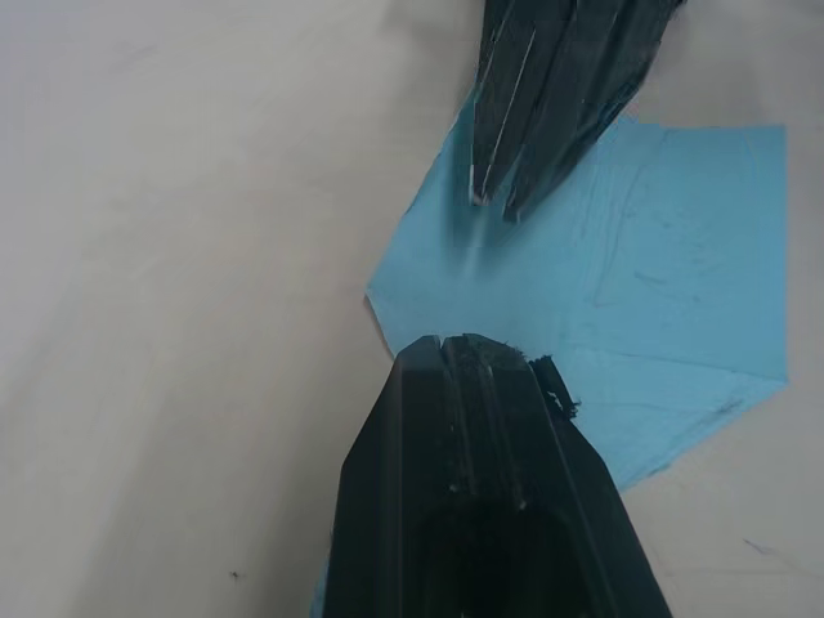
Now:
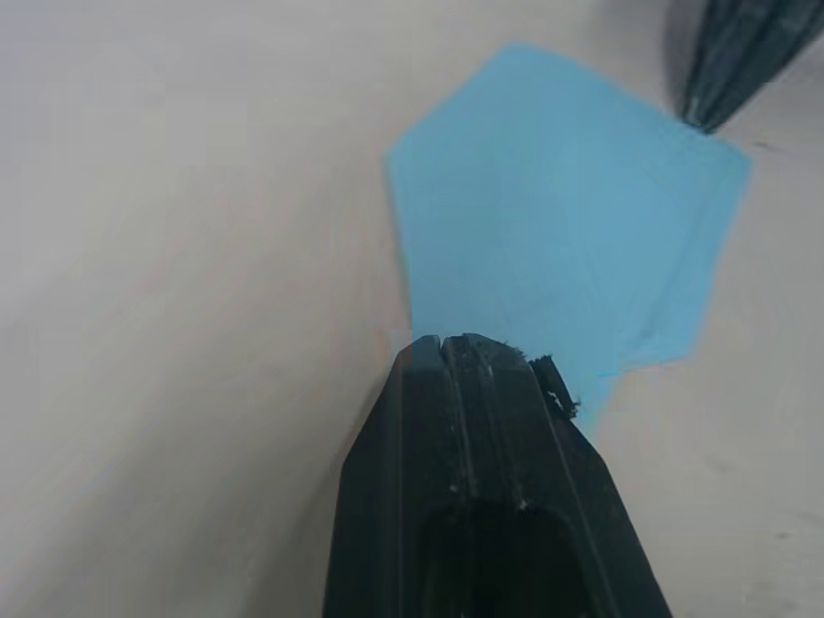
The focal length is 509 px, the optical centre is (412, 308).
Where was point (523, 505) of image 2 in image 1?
on the gripper
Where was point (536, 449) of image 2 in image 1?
on the gripper
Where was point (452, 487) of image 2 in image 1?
on the gripper
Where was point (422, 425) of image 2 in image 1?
on the gripper
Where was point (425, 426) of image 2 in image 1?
on the gripper
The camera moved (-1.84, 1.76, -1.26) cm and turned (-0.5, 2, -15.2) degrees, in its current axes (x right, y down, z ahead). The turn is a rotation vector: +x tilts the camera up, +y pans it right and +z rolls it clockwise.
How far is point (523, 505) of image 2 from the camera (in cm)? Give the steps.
In image 1: it moves with the camera, so can't triangulate
Depth ≈ 5.5 cm
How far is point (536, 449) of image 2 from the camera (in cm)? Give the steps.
In image 1: it moves with the camera, so can't triangulate
Depth ≈ 6.1 cm
